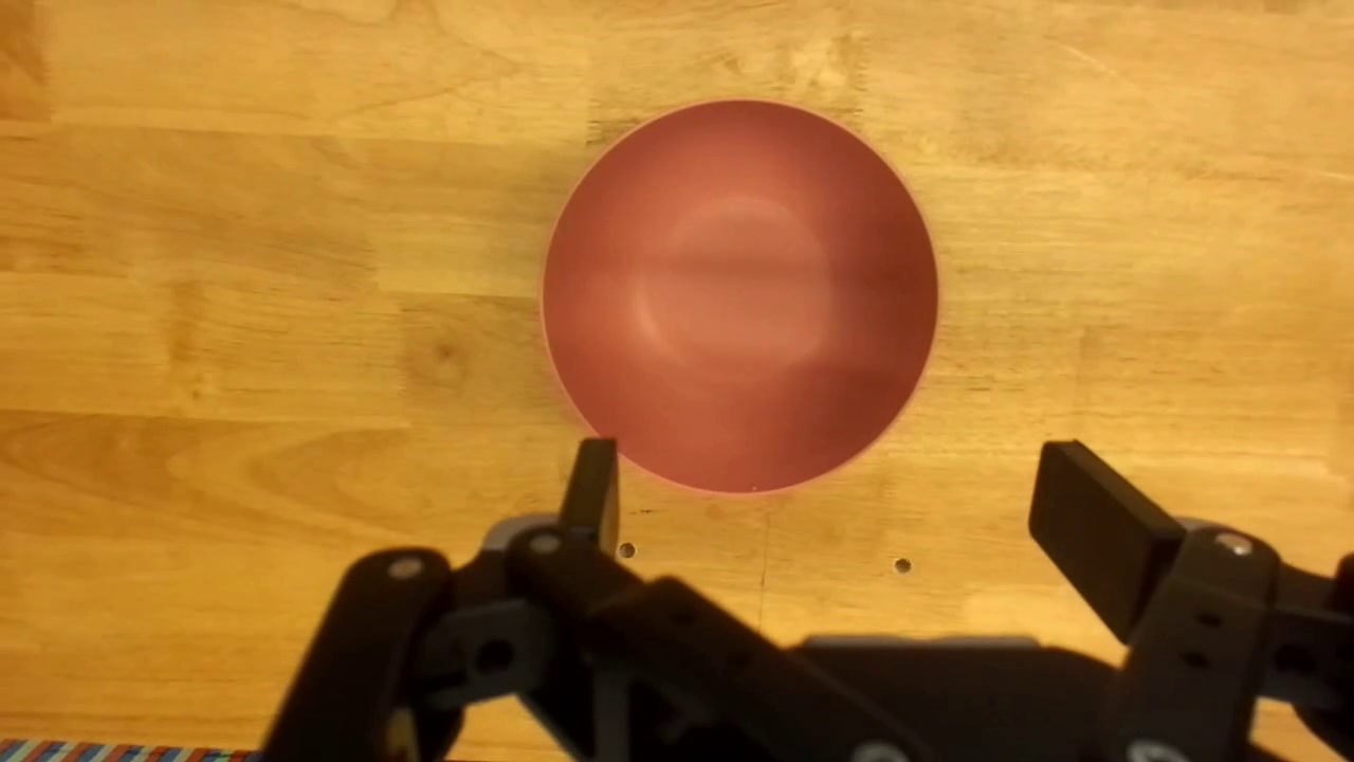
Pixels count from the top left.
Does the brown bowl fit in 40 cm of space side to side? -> Yes.
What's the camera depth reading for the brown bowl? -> 40.3 cm from the camera.
